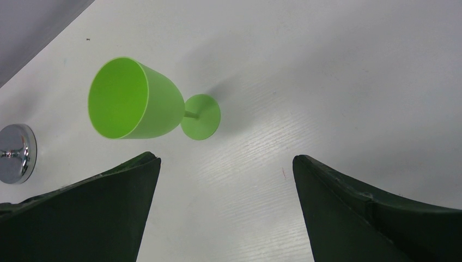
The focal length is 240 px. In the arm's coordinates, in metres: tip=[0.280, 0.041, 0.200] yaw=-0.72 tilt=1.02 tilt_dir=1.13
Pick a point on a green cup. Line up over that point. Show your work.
Green cup: at (133, 85)
Going straight down, the gripper lands at: (283, 154)
Offset right in the image ≈ -0.147 m
Offset up in the image ≈ 0.078 m
Image right, in the arm's axes = (cos(yaw), sin(yaw)) = (cos(-0.72), sin(-0.72)) = (0.752, -0.659)
Image up, in the arm's axes = (-sin(yaw), cos(yaw)) = (0.659, 0.752)
Move = offset right × image right + offset up × image up = -0.147 × (0.752, -0.659) + 0.078 × (0.659, 0.752) = (-0.059, 0.156) m
Goal = tip + move = (0.280, 0.041) + (-0.059, 0.156) = (0.221, 0.197) m
Distance to move = √((-0.059)² + 0.156²) = 0.167 m
Lined up to begin with (within 0.02 m)? 0.167 ≥ 0.02, so no
